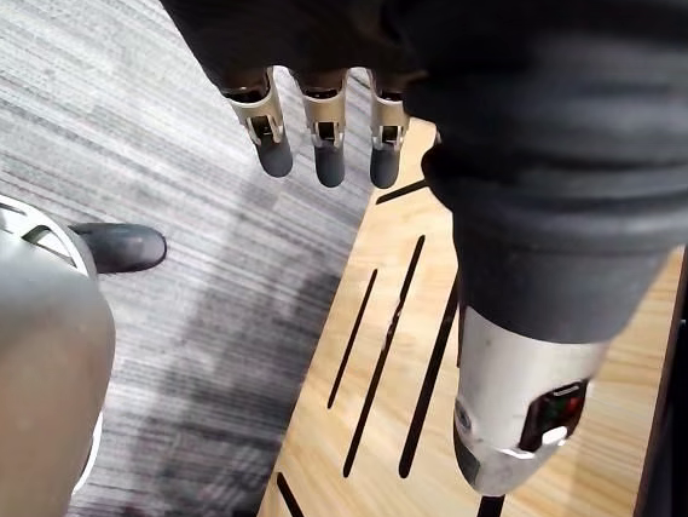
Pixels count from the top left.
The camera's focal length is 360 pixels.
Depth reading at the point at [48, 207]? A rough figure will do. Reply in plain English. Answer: Around 56 cm.
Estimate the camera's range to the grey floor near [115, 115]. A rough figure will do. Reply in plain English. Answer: Maybe 60 cm.
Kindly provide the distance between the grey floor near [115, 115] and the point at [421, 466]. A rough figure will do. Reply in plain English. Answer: I'd say 65 cm.
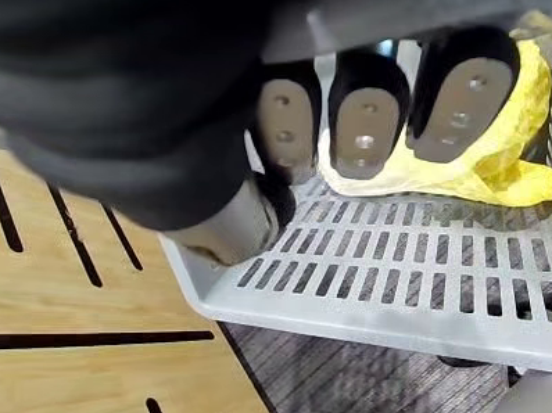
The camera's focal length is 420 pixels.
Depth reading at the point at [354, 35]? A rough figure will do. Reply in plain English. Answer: Around 7 cm.
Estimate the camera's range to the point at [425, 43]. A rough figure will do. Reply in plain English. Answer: Maybe 8 cm.
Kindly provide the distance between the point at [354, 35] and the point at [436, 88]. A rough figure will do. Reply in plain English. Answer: I'd say 2 cm.
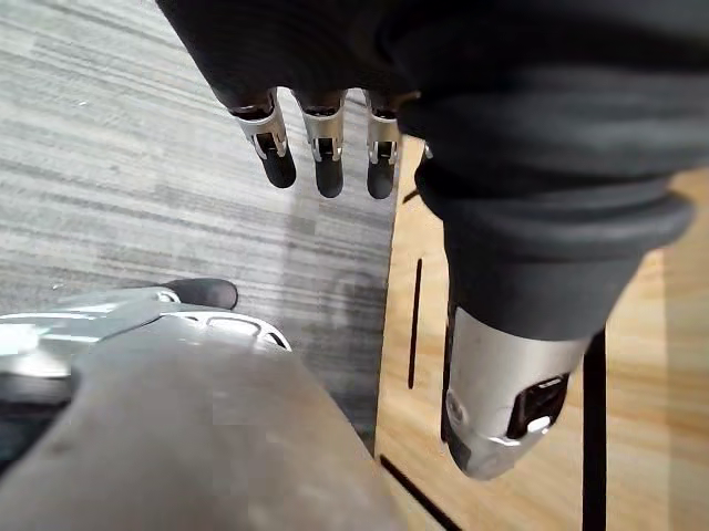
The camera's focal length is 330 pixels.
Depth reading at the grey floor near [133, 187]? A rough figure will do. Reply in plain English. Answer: Around 59 cm.
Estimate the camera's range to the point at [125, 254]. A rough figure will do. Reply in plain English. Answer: Maybe 58 cm.
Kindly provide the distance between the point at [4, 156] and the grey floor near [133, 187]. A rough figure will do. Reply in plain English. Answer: I'd say 19 cm.
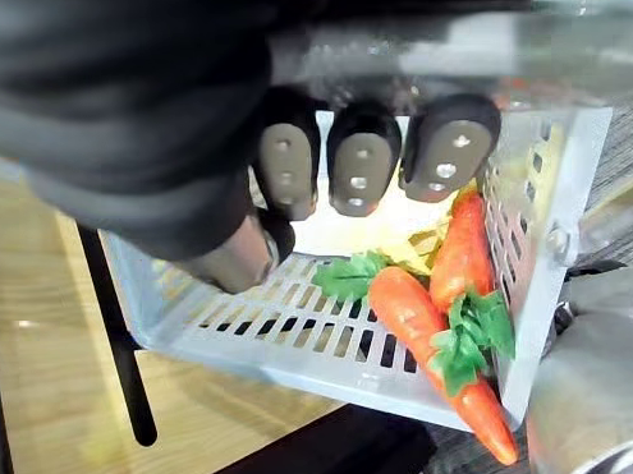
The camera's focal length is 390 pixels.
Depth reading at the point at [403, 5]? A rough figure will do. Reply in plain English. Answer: Around 7 cm.
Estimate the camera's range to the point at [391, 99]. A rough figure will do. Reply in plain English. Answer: Maybe 8 cm.
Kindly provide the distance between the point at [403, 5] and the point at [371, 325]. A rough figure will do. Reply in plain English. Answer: I'd say 26 cm.
